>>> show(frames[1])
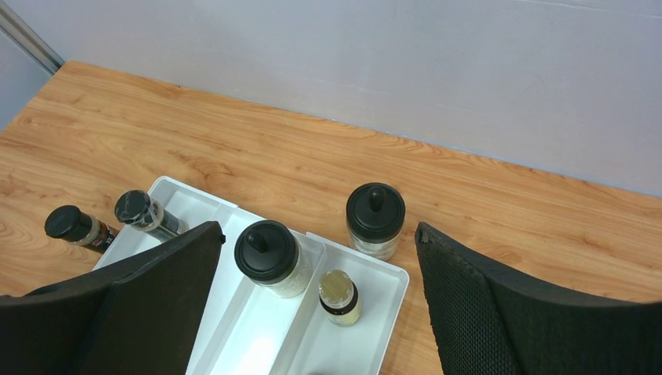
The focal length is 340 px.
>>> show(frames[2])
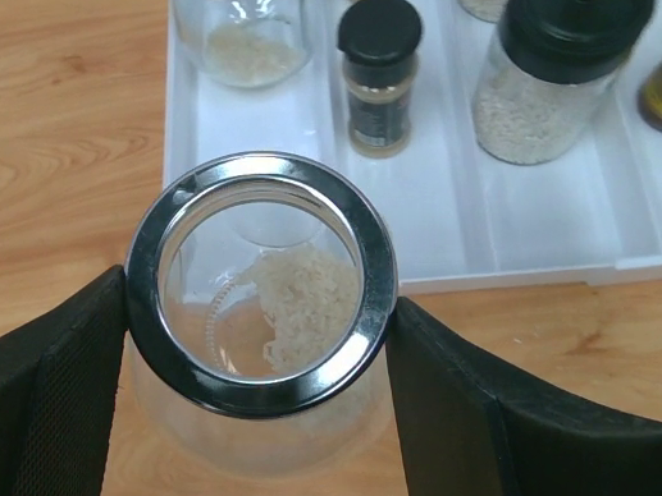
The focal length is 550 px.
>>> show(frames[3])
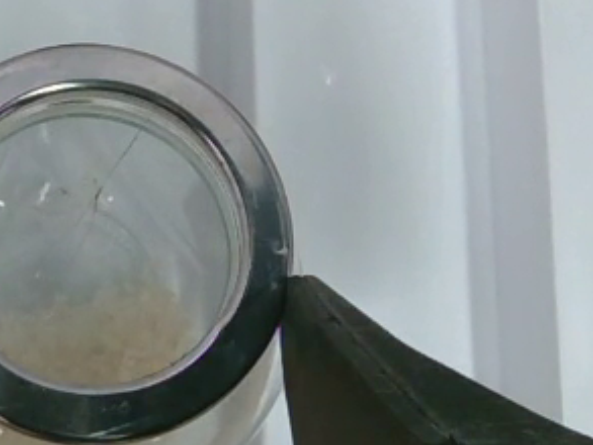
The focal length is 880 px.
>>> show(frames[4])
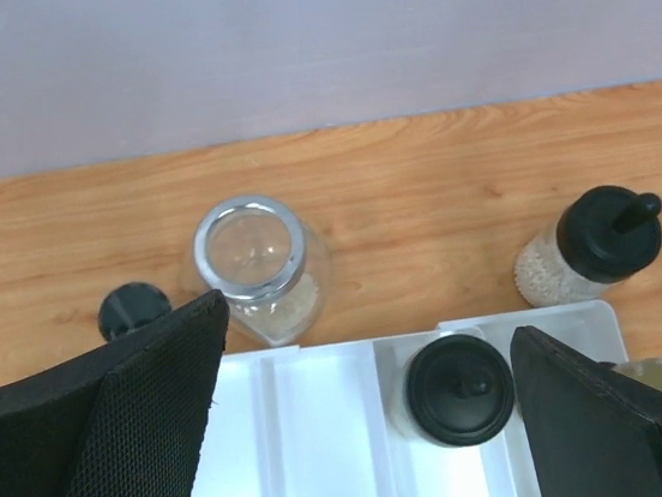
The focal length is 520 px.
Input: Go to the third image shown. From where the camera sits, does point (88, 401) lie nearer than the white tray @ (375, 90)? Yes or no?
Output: Yes
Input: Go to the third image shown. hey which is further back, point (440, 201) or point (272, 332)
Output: My answer is point (440, 201).
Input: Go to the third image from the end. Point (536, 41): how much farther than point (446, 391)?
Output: It's 15.6 centimeters farther away.
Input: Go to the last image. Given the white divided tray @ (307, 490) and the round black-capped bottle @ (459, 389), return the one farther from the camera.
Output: Farther: the white divided tray
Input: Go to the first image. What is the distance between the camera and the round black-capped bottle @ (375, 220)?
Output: About 34.4 centimeters from the camera.
